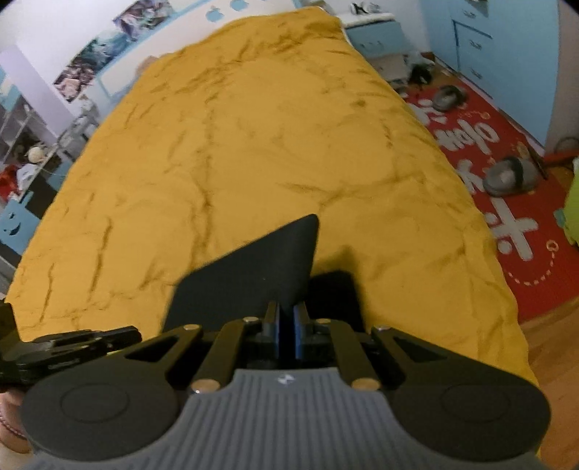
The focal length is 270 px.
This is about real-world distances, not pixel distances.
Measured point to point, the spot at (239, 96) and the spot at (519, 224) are 110.0 cm apart.
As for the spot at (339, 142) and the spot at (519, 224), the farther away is the spot at (519, 224).
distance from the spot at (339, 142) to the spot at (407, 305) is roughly 30.5 cm
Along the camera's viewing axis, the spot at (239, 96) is 78.9 cm out.
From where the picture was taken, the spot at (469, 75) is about 121.9 cm away.
